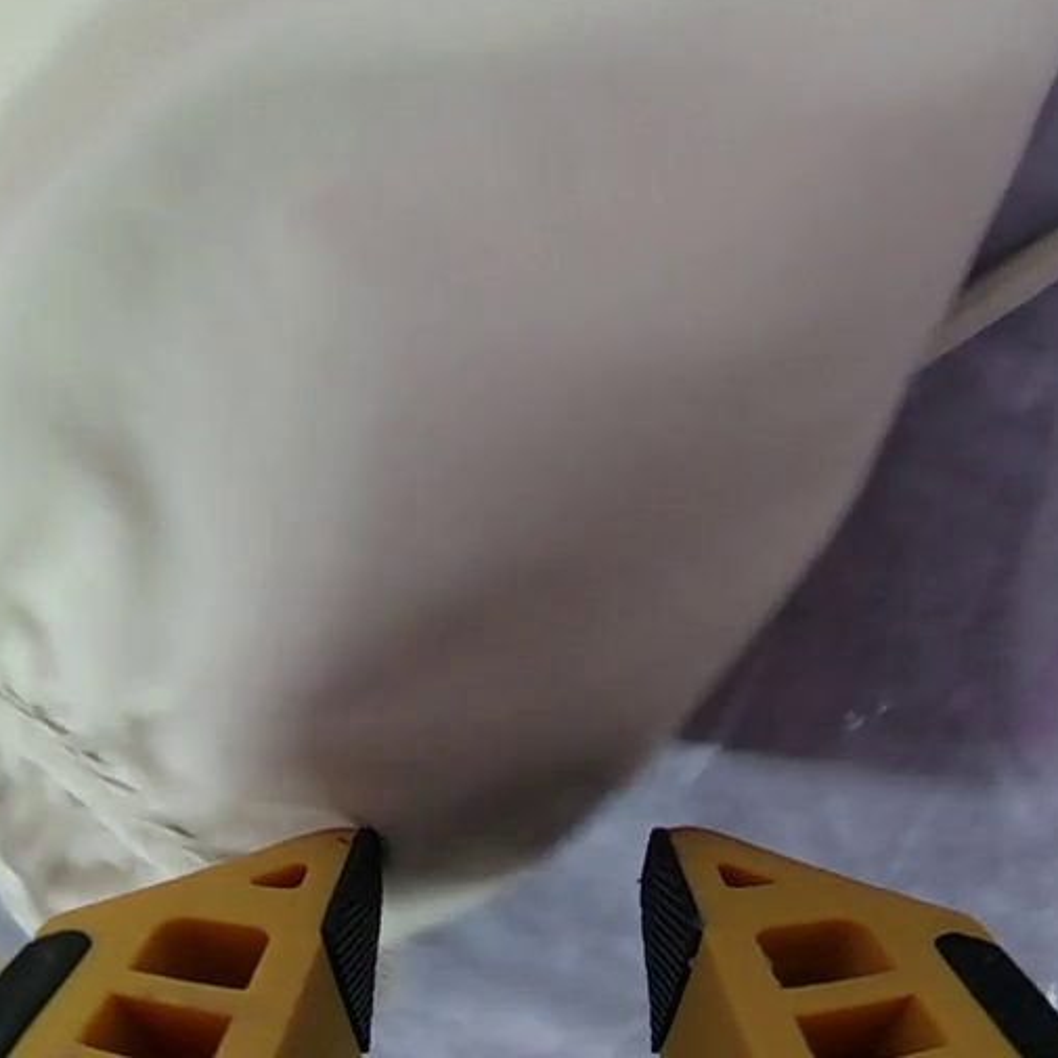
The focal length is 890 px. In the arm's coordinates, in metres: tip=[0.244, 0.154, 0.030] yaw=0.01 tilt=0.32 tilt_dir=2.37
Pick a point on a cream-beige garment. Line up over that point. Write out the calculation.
Cream-beige garment: pixel (300, 281)
Spot straight below the gripper: (566, 761)
Gap right in the picture ≈ -0.031 m
Gap up in the picture ≈ 0.061 m
Picture right, in the arm's axes = (cos(yaw), sin(yaw)) = (cos(0.01), sin(0.01)) = (1.000, 0.010)
Picture up, in the arm's axes = (-sin(yaw), cos(yaw)) = (-0.010, 1.000)
Move = gap right * picture right + gap up * picture up = -0.031 * (1.000, 0.010) + 0.061 * (-0.010, 1.000) = (-0.032, 0.061) m
New position = tip + move = (0.244, 0.154) + (-0.032, 0.061) = (0.212, 0.215) m
Distance to move = sqrt((-0.032)^2 + 0.061^2) = 0.069 m
Lined up before moving (within 0.02 m)? 0.069 >= 0.02, so no
